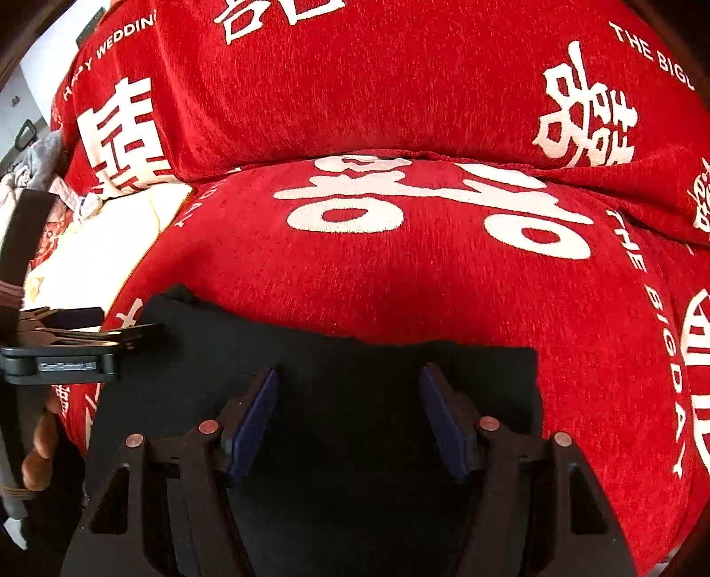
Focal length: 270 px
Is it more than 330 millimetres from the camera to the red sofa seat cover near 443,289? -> No.
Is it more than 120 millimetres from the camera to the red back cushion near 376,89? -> Yes.
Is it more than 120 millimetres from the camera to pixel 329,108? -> Yes.
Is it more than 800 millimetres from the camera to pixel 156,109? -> No.
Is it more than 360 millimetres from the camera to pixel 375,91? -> No.
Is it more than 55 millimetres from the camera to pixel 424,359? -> Yes.
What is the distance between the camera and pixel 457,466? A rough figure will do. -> Roughly 67 millimetres.
